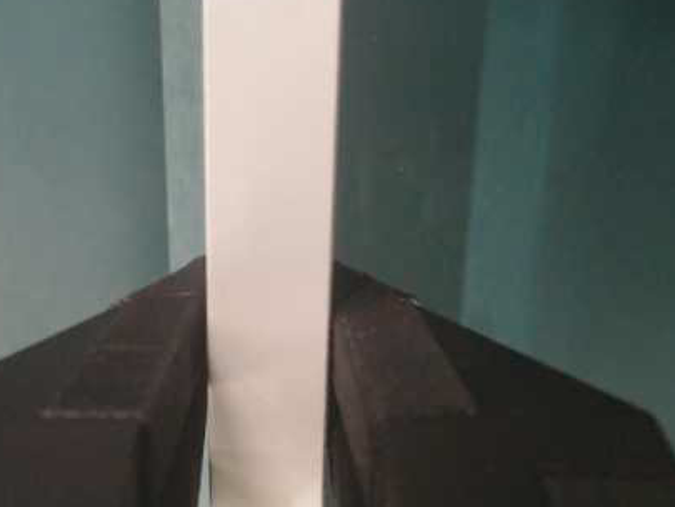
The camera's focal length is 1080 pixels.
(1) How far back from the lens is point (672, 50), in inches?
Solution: About 7.9in
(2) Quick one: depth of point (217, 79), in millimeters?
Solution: About 114mm
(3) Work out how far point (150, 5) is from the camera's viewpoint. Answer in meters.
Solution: About 0.194m
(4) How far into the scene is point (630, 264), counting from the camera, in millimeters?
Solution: About 220mm
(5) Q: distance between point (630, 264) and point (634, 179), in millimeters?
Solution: About 18mm
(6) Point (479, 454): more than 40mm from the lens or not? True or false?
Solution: True
